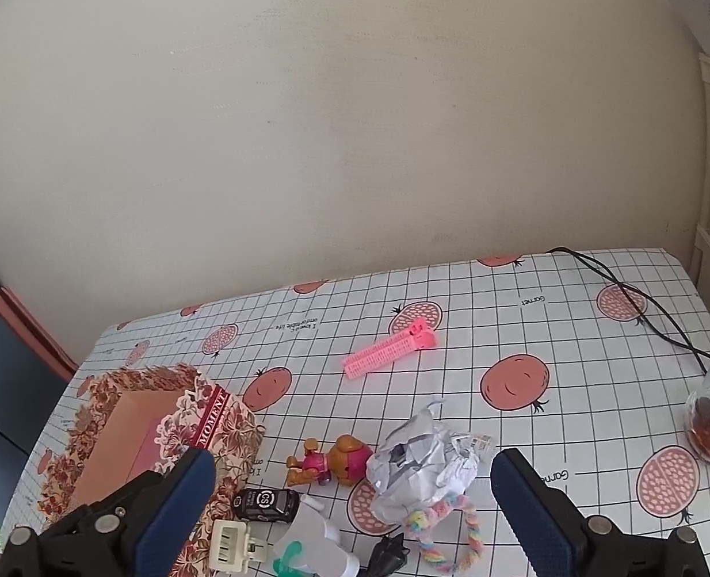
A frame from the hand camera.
Depth-wise, which is further back, the point at (83, 294) or the point at (451, 466)?
Answer: The point at (83, 294).
I want to know how far the point at (404, 76) is from the camera.
Answer: 39.2 cm.
Okay, the point at (248, 327) versus the point at (441, 507): which one's closer to the camera?
Answer: The point at (441, 507).
I'm wondering how far the point at (83, 294) is from the point at (604, 262).
Answer: 130.9 cm.
Distance of the point at (604, 262) from the lens?
Answer: 37.8 cm.
Judge whether the point at (210, 266) lies more than 200 cm away from the camera.
Answer: No.
